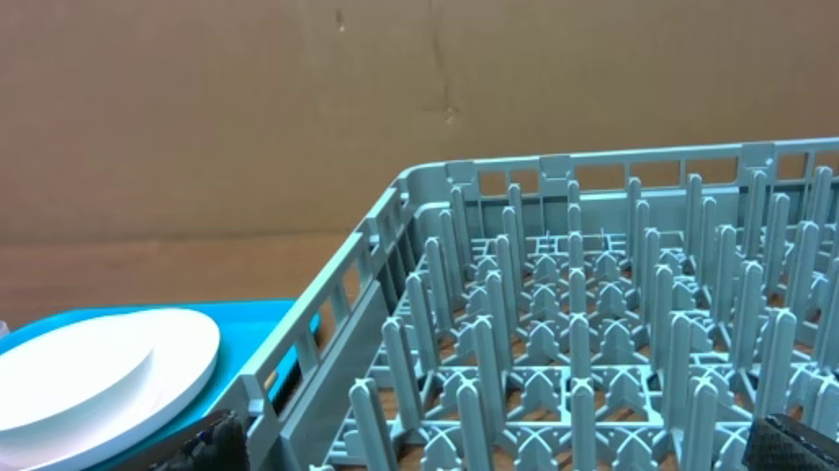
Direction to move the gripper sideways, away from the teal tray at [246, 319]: right.
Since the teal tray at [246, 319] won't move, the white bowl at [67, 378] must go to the right in the image to meet it.
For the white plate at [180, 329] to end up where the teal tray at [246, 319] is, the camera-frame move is 3.0 centimeters to the right, 0.1 centimeters up and 4.9 centimeters forward.
